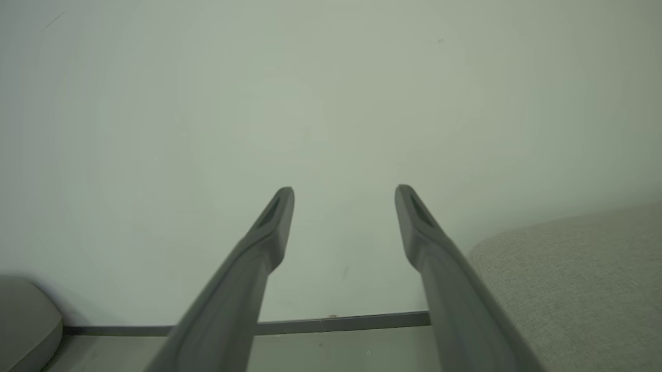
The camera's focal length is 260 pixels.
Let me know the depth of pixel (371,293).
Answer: Its depth is about 59.4 cm.
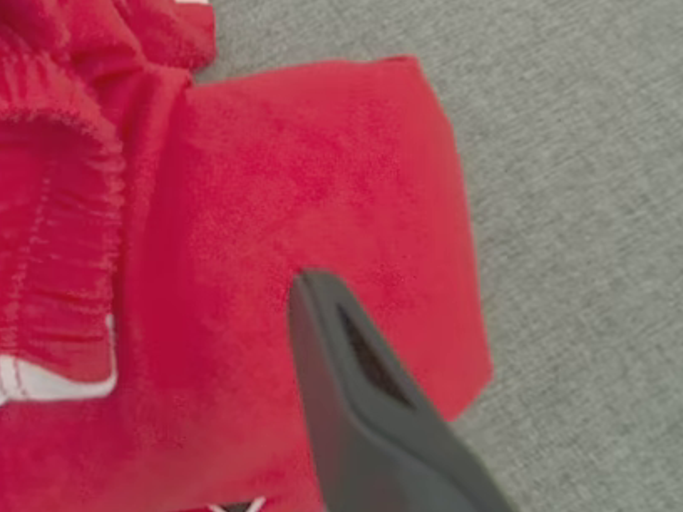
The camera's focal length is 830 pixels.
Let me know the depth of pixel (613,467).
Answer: Its depth is about 19.0 cm.
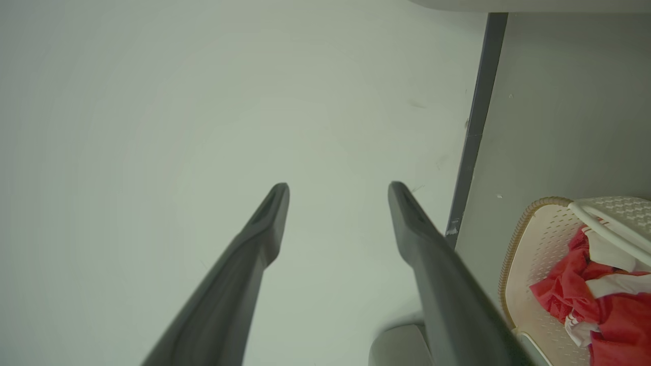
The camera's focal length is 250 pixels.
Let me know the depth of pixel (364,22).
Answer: Its depth is about 46.6 cm.
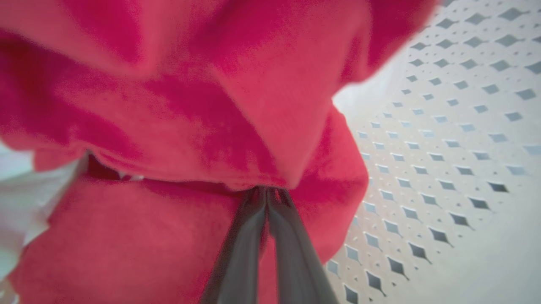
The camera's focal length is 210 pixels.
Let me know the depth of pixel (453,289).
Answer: Its depth is about 7.3 cm.
